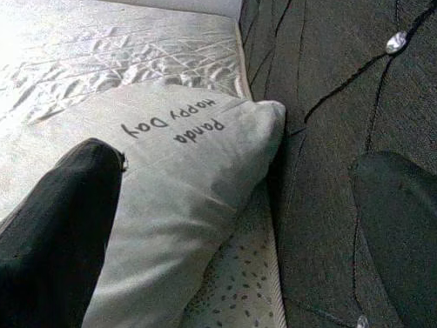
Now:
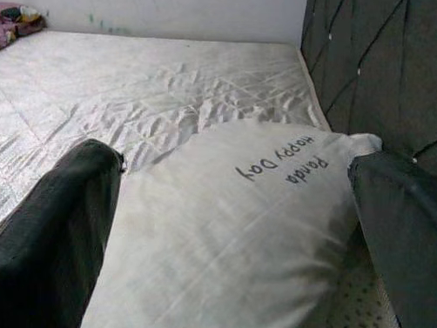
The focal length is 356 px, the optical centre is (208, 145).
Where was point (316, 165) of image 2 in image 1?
[211, 127]
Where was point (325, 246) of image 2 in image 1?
[203, 205]
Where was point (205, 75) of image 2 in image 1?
[136, 40]
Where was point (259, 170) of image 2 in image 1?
[146, 128]
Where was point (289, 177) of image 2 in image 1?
[178, 136]
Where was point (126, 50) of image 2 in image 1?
[54, 8]
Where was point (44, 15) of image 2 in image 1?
out of view
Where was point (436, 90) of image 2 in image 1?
[322, 53]
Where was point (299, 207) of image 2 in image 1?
[181, 166]
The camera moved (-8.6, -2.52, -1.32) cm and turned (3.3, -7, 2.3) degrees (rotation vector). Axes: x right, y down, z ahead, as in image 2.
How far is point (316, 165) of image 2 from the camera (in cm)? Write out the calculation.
Match in image 1: (211, 127)
Lens distortion: small
Without the rotation = (211, 127) rotated by (-3.3, 7, -2.3) degrees = (254, 146)
Disparity in x = 254 - 316 = -62 px
Pixels from centre = 254 - 208 = 46 px
Depth = (focal length * move right - pixels from centre * move ahead) / disparity = (356 * (-8.6) - 46 * (-1.32)) / (-62) = (-3061.6 - (-60.72)) / (-62) = -3000.88 / (-62) = 48.4 cm
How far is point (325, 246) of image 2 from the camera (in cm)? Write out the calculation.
Match in image 1: (203, 205)
Lens distortion: small
Without the rotation = (203, 205) rotated by (-3.3, 7, -2.3) degrees = (250, 226)
Disparity in x = 250 - 325 = -75 px
Pixels from centre = 250 - 208 = 42 px
Depth = (focal length * move right - pixels from centre * move ahead) / disparity = (356 * (-8.6) - 42 * (-1.32)) / (-75) = (-3061.6 - (-55.44)) / (-75) = -3006.16 / (-75) = 40.1 cm
